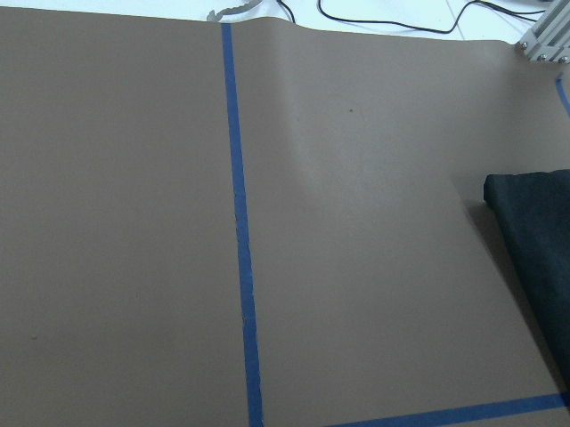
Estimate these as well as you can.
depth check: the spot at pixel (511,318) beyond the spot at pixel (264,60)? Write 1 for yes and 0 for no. 0
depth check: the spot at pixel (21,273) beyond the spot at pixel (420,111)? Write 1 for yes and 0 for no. 0
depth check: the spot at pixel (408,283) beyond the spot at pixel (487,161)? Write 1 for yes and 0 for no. 0
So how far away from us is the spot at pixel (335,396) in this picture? The depth is 29.5 centimeters.
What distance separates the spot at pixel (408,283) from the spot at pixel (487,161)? About 17.2 centimeters, straight-line.
